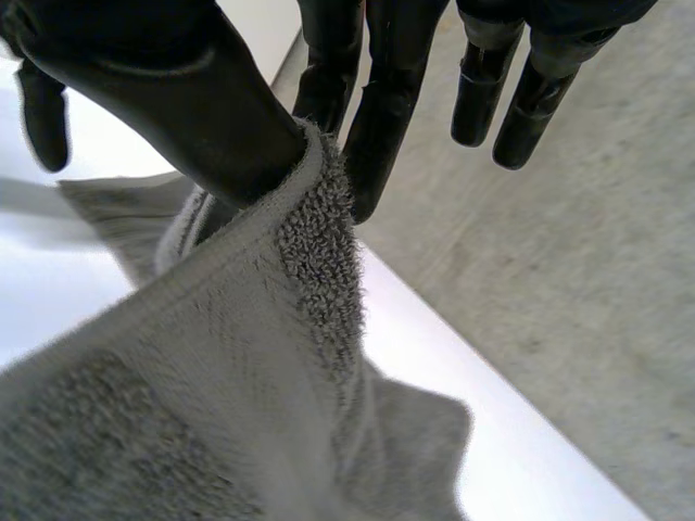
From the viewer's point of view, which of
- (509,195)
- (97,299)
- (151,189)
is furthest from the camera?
(509,195)

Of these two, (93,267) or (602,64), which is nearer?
(93,267)

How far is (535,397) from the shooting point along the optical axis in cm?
66.4

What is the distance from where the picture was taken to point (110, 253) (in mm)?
395

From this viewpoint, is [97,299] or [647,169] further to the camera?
[647,169]

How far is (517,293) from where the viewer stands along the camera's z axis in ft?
2.242

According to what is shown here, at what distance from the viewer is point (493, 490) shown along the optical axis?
17.29 inches

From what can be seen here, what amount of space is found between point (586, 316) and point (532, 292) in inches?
3.23

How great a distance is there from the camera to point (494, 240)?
0.705m

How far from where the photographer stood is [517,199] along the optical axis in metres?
0.686

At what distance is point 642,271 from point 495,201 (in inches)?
9.07

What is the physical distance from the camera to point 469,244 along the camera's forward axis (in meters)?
0.729

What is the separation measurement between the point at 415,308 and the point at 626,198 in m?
0.351

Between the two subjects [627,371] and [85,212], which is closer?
[85,212]

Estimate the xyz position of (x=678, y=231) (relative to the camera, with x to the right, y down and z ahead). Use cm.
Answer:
(44.7, -3.4, 56.6)

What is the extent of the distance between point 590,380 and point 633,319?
0.107 metres

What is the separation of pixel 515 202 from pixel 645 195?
17.4 centimetres

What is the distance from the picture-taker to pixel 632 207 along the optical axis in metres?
0.595

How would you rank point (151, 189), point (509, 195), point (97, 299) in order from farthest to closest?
point (509, 195) → point (151, 189) → point (97, 299)

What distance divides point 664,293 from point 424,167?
412mm

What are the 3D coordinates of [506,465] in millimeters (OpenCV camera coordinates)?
(189, 241, 492)

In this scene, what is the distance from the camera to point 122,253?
1.324ft

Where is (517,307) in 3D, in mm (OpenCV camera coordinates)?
(278, 81, 683)
